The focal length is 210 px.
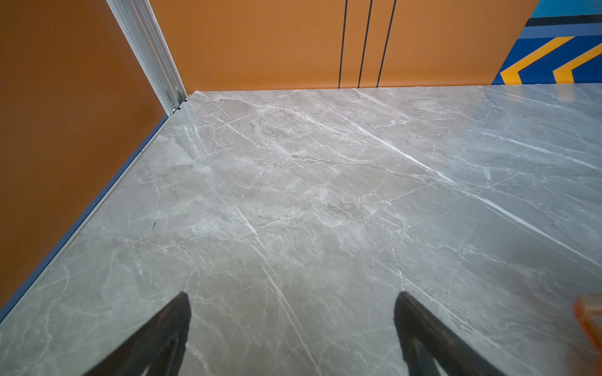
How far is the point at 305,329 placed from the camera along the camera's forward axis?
0.152 metres

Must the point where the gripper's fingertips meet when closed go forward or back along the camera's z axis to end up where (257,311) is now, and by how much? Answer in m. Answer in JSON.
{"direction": "forward", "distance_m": 0.068}

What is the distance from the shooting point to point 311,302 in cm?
16.3

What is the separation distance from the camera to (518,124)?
0.929 ft

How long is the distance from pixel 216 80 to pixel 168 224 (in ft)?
1.040

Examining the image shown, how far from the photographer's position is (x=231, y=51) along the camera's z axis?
0.389 meters

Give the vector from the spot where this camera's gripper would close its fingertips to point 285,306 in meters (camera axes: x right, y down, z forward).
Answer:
(-0.006, 0.038, 0.068)

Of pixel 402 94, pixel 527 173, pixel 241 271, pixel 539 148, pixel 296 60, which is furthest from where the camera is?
pixel 296 60

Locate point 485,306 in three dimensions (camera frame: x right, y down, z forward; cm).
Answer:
(14.0, 8.4, 15.3)

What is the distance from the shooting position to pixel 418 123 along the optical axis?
30.0 cm

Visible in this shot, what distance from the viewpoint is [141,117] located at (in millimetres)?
356

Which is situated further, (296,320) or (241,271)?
(241,271)

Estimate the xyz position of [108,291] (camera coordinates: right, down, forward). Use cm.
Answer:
(-15.7, 8.6, 17.9)

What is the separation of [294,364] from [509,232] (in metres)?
0.210

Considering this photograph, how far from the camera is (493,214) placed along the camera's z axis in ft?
0.658

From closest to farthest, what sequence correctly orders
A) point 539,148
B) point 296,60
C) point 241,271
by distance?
point 241,271
point 539,148
point 296,60

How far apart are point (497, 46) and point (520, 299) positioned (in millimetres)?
391

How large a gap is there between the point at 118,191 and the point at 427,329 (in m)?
0.318

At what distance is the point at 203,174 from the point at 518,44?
1.740 ft

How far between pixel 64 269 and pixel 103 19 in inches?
12.66

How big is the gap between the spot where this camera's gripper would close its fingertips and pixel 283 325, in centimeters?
7.6

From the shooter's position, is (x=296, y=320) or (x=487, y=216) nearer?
(x=296, y=320)

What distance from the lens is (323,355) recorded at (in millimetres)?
142

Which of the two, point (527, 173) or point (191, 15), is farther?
point (191, 15)

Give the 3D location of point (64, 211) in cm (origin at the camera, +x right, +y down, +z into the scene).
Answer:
(-25.2, 2.8, 23.2)

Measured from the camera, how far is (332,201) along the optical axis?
22.3cm

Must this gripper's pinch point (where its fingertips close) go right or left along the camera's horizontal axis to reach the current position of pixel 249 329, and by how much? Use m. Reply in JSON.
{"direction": "left", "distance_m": 0.032}
